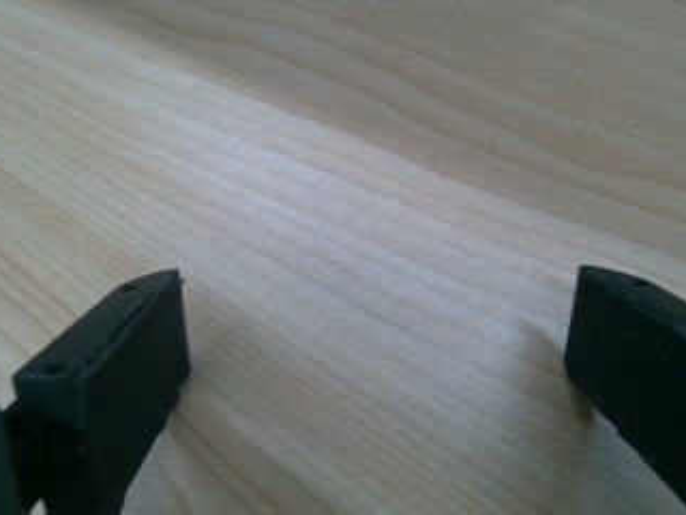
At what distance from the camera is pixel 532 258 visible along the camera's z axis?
0.115 m

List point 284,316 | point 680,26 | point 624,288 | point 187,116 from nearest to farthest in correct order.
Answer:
point 624,288 < point 284,316 < point 187,116 < point 680,26

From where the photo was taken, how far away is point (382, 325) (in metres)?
0.106

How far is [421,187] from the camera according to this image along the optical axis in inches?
4.90

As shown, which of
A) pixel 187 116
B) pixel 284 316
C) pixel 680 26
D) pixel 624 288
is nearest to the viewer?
pixel 624 288

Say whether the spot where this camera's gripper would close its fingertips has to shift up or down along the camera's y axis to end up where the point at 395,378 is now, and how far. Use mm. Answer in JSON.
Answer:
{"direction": "down", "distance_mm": 20}

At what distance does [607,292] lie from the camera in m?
0.076

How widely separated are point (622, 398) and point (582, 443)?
1.02 inches

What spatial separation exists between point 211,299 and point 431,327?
0.168 ft

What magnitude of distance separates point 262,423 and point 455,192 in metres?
0.075

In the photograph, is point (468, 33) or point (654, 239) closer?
point (654, 239)

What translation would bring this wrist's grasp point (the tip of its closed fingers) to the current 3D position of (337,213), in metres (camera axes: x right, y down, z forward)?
(-0.009, -0.018, 0.008)

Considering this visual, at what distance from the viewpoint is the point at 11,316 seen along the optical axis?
0.105m

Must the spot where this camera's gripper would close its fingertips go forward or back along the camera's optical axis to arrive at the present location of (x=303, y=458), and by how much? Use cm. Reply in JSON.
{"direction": "back", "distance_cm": 2.0}

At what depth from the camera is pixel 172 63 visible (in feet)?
0.481

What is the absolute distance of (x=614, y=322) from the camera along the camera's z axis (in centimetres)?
7.5

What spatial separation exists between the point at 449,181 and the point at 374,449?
0.232 feet

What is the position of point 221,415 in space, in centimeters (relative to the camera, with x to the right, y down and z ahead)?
(-2.5, 3.3, 9.6)

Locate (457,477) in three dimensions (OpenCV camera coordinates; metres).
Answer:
(0.022, 0.043, 0.091)

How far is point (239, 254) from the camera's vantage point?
11.4 centimetres

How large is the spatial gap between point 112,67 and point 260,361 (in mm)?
108

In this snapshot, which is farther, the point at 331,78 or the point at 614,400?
the point at 331,78

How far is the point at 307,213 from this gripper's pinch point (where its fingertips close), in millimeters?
26

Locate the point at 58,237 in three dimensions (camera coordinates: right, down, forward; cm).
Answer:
(-7.1, -0.5, 11.6)

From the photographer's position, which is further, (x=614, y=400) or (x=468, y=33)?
(x=468, y=33)

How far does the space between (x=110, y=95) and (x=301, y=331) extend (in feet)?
0.315

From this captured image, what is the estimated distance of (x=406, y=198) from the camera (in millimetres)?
123
